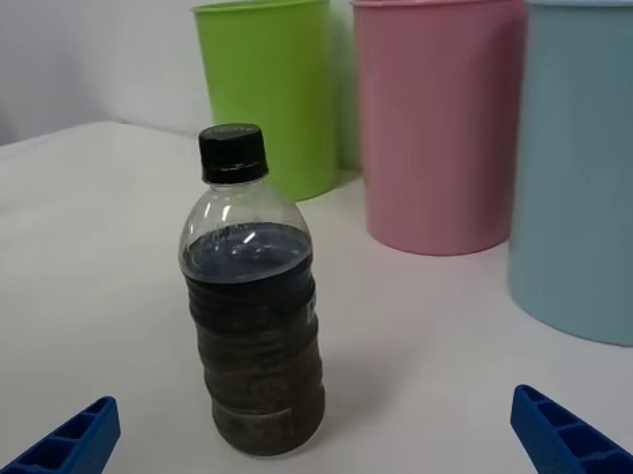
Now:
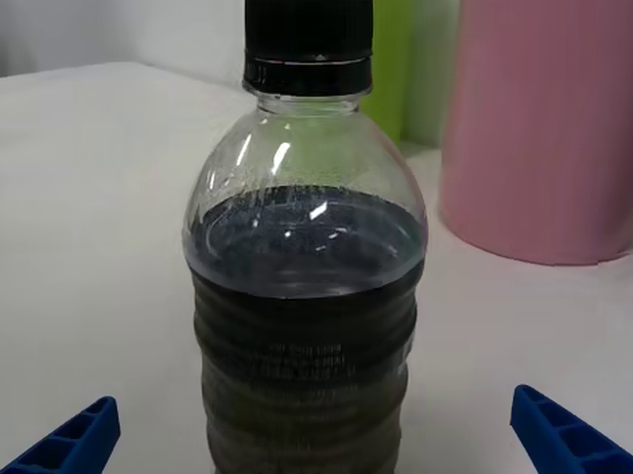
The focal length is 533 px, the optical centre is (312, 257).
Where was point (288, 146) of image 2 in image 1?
[229, 206]
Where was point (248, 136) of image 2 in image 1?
[208, 204]
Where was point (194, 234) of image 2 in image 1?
[185, 258]
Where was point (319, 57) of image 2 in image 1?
[237, 165]
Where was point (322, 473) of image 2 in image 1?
[271, 384]
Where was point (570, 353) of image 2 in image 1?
[452, 314]
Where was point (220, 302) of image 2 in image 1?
[202, 291]
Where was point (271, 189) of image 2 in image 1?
[222, 229]
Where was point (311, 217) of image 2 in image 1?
[245, 242]
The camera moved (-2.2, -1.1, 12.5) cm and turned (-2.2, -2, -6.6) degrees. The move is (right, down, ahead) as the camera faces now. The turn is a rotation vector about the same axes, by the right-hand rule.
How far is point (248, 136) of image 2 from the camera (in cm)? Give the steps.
Match in image 1: (208, 204)
Lens distortion: small
Corrected for the turn = (208, 204) rotated by (2.2, 2, 6.6) degrees = (235, 173)
Disparity in y = 173 - 136 = 37 px
Pixels from centre = 173 - 257 = -84 px
Depth = (focal length * move down - pixels from centre * move ahead) / disparity = (533 * (-1.1) - (-84) * 12.5) / 37 = (-586.3 - (-1050)) / 37 = 463.7 / 37 = 12.5 cm
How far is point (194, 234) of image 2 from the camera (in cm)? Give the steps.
Match in image 1: (185, 258)
Lens distortion: small
Corrected for the turn = (185, 258) rotated by (2.2, 2, 6.6) degrees = (206, 224)
Disparity in x = 206 - 194 = 12 px
Pixels from centre = 206 - 312 = -106 px
Depth = (focal length * move right - pixels from centre * move ahead) / disparity = (533 * (-2.2) - (-106) * 12.5) / 12 = (-1172.6 - (-1325)) / 12 = 152.4 / 12 = 12.7 cm
